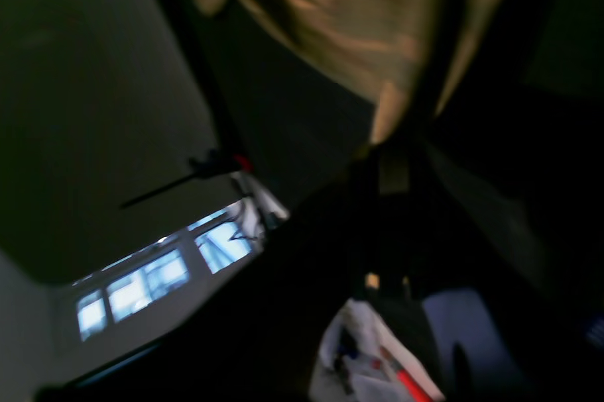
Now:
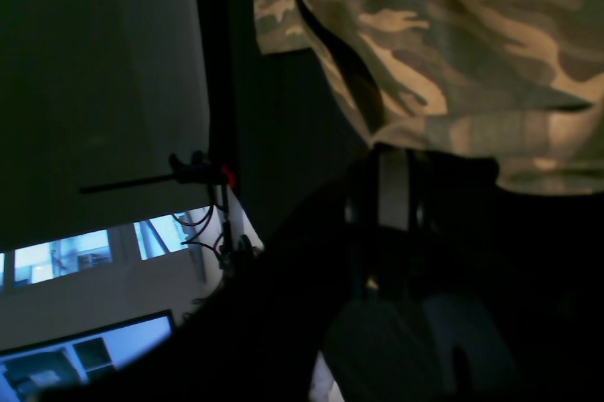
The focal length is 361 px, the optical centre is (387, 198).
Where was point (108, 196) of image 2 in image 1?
[148, 209]
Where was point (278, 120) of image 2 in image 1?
[246, 79]
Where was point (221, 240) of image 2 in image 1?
[260, 228]
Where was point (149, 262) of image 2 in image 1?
[218, 273]
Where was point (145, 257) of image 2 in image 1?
[215, 271]
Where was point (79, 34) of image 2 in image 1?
[73, 67]
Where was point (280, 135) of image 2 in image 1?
[253, 93]
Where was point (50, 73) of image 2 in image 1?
[61, 110]
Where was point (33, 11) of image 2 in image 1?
[28, 57]
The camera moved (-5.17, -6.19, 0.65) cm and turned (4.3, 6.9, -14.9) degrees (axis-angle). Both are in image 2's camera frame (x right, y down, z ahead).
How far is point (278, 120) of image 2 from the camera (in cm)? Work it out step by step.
Same point in image 1: (246, 79)
Lens distortion: small
Corrected for the turn = (246, 79) rotated by (-4.3, -6.9, 14.9) degrees = (232, 65)
Disparity in y = 65 − 120 = -55 px
Pixels from centre = 65 − 198 = -133 px
Depth = (focal length × move down − pixels from centre × move ahead) ÷ disparity = (361 × (-6.19) − (-133) × 0.65) ÷ (-55) = (-2234.59 − (-86.45)) ÷ (-55) = -2148.14 ÷ (-55) = 39.1 cm
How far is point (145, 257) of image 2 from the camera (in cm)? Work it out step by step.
Same point in image 1: (215, 271)
Lens distortion: small
Corrected for the turn = (215, 271) rotated by (-4.3, -6.9, 14.9) degrees = (137, 249)
Disparity in x = 137 − 145 = -8 px, too small to triangulate
Depth by eye ≈ 210.8 cm
